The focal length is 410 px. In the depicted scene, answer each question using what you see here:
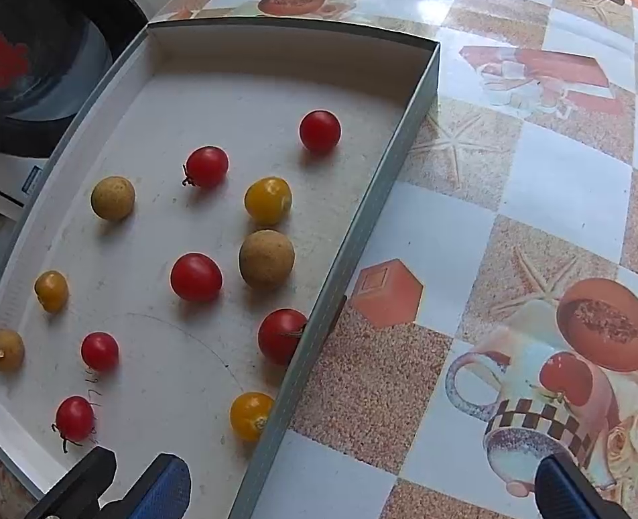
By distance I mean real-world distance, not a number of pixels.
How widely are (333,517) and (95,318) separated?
16.5 cm

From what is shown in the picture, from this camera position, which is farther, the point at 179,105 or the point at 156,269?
the point at 179,105

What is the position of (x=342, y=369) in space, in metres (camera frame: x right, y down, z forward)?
(0.010, 0.047, 0.173)

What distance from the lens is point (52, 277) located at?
20.7cm

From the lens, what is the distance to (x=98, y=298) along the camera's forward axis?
212 millimetres

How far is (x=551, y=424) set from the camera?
144mm

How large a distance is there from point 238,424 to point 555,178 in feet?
0.618

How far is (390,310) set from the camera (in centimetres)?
17.7

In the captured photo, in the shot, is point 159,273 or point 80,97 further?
point 80,97

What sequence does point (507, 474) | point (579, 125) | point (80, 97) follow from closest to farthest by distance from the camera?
point (507, 474) < point (579, 125) < point (80, 97)

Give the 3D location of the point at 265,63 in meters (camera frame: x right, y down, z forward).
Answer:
(-0.036, -0.128, 0.245)

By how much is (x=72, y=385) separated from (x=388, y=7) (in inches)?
12.25

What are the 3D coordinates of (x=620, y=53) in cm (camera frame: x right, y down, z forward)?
(19.7, -15.7, 20.2)

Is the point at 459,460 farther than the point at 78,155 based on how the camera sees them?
No

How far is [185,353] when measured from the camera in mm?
187

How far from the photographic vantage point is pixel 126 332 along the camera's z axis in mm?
199

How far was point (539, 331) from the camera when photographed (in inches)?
6.25

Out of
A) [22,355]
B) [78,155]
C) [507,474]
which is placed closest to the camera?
[507,474]

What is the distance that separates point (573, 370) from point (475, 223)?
0.081 metres

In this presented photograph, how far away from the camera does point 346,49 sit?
8.45 inches

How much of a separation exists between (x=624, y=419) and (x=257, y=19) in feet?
0.951

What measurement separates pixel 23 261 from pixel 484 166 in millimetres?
280

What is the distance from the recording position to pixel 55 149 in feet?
0.739
